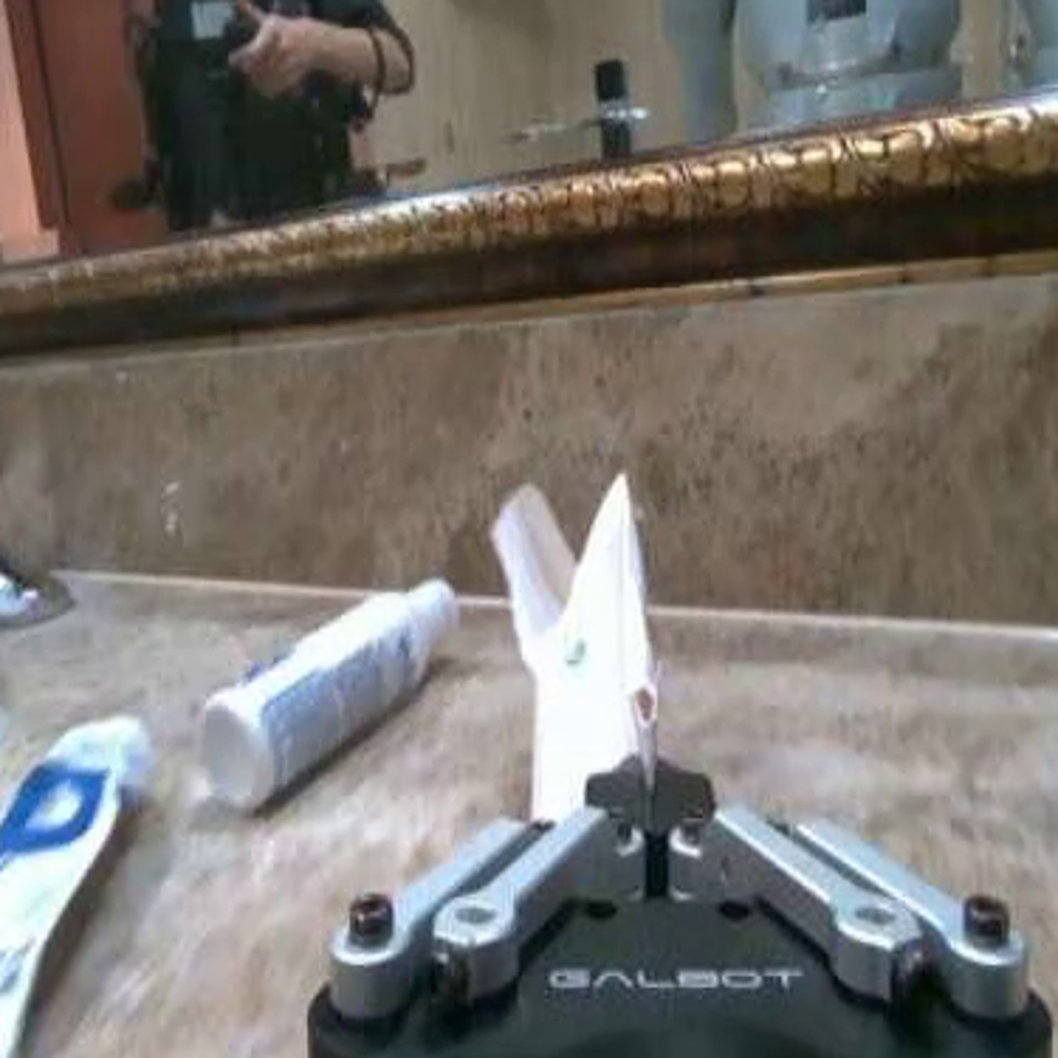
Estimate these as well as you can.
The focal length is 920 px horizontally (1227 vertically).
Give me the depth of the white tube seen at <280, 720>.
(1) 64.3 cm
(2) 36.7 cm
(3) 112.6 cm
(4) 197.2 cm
(2)
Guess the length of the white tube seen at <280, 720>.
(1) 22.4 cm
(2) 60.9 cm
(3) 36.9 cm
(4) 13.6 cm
(4)
